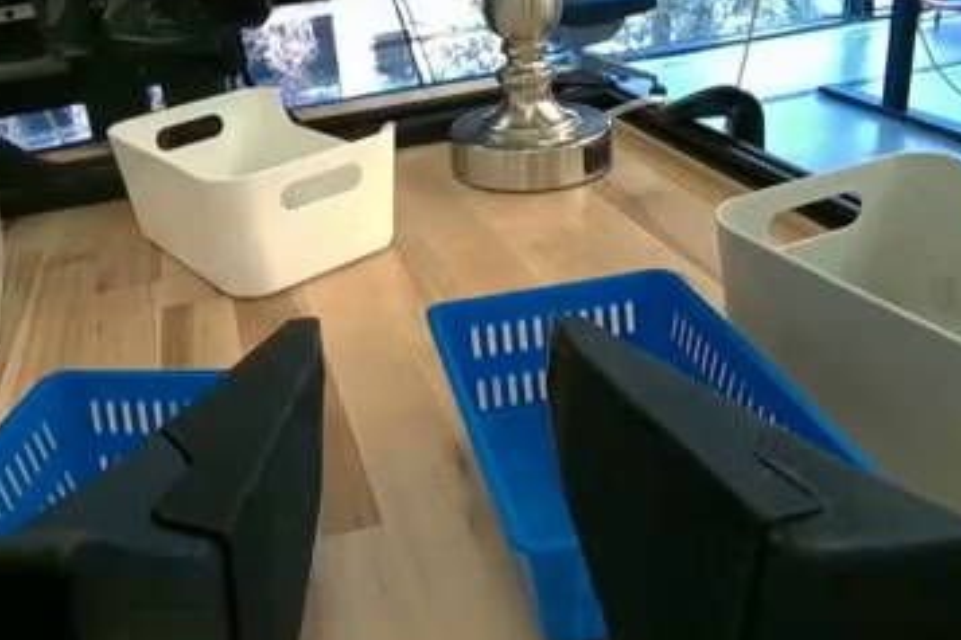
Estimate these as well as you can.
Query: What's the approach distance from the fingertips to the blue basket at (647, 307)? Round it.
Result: 25 cm
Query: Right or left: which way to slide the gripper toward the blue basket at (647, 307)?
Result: right
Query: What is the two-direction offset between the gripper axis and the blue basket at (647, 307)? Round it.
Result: right by 12 cm; down by 12 cm
